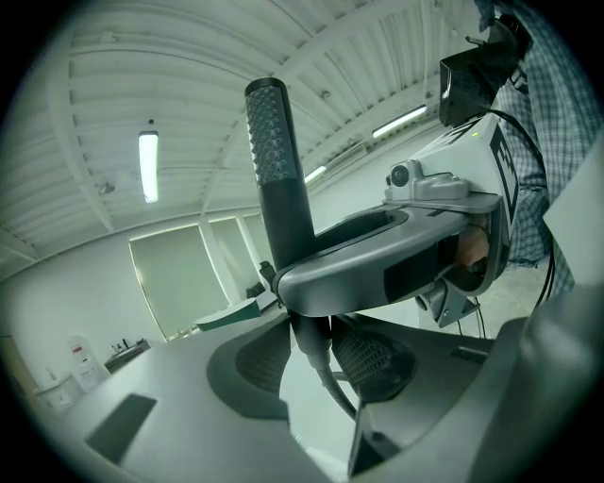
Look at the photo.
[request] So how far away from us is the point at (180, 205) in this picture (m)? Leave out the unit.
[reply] 2.42
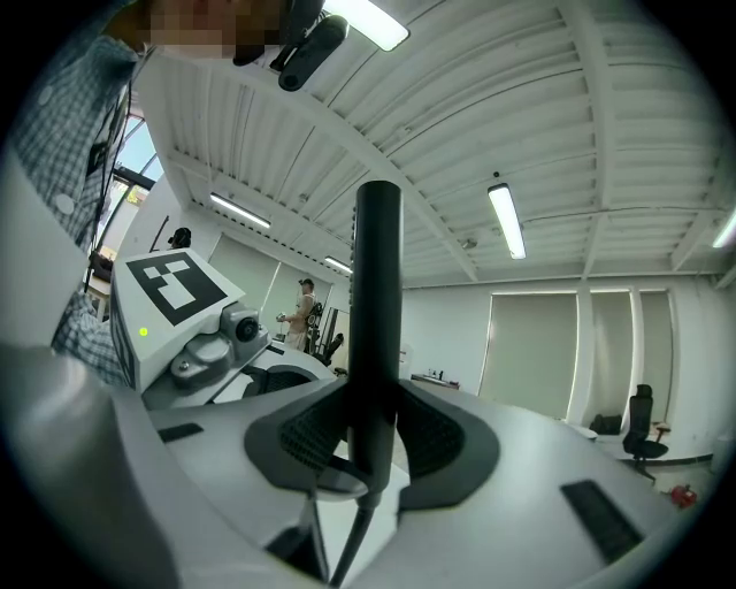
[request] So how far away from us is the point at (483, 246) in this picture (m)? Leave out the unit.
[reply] 2.39
